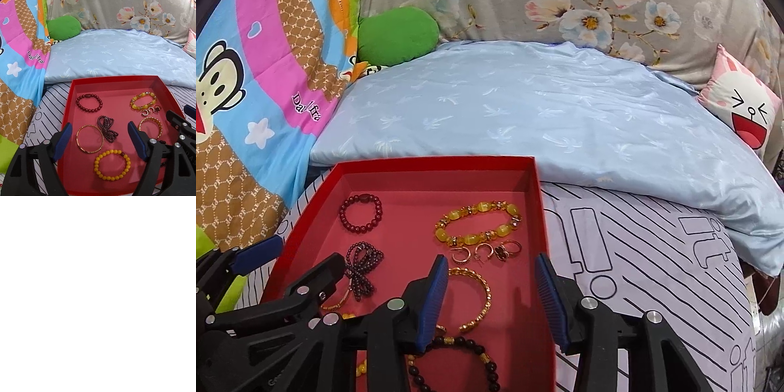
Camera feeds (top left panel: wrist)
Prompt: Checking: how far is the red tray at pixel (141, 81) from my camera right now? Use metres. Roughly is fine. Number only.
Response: 0.23

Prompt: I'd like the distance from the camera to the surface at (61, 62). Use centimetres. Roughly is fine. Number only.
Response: 32

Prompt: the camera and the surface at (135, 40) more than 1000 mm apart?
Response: No

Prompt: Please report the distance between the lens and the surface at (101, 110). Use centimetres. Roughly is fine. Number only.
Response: 22

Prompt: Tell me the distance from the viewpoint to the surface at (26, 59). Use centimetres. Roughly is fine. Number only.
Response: 27

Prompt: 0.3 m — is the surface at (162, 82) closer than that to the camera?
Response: Yes

